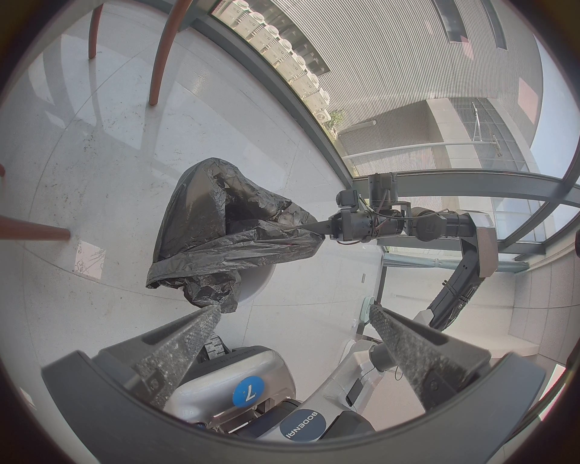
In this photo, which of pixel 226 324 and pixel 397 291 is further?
pixel 397 291

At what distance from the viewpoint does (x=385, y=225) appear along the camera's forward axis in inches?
10.07

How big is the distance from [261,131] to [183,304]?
72.0 cm

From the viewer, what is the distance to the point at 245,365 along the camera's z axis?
1.038 feet

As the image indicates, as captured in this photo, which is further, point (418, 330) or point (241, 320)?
point (241, 320)

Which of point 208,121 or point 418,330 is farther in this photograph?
point 208,121

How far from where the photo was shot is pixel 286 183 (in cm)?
73.9

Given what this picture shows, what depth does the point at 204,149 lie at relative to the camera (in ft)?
1.43

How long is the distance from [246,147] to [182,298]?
0.57m

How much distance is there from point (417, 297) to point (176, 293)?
138.13 inches

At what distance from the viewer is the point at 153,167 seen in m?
0.33

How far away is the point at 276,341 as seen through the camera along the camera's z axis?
71.2cm

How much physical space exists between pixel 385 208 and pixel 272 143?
1.962ft

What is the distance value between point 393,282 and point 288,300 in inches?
113.72

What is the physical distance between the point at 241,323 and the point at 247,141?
72.3 cm

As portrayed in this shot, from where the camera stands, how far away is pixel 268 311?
67.1 cm

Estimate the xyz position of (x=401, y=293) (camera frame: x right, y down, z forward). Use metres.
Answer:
(2.169, 1.174, 2.530)

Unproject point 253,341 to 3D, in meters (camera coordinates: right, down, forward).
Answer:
(-0.158, 0.479, 0.601)

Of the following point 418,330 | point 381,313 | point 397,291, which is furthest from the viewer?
point 397,291

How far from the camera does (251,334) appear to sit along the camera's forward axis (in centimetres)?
59.3

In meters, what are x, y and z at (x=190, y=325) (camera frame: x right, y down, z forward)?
(-0.048, 0.044, 0.061)

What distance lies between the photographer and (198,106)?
1.287ft

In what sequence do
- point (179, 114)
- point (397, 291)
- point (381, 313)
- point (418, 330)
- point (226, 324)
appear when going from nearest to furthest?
point (418, 330)
point (381, 313)
point (179, 114)
point (226, 324)
point (397, 291)
